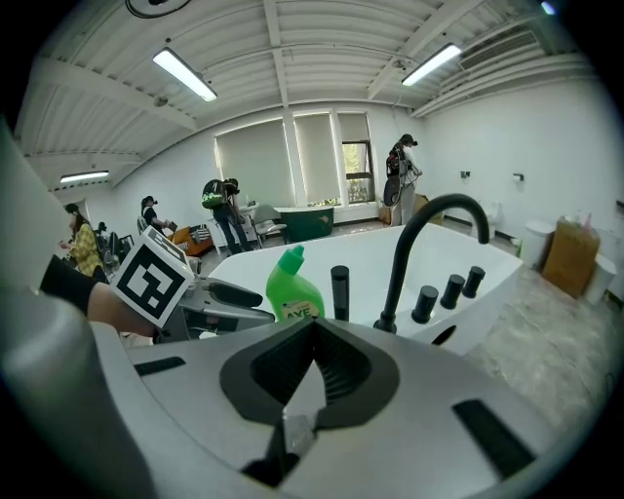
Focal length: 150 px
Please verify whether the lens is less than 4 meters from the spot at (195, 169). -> Yes.
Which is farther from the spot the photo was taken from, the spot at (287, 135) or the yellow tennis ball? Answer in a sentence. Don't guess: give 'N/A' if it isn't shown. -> N/A
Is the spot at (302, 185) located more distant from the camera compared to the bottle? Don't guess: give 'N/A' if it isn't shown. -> Yes.
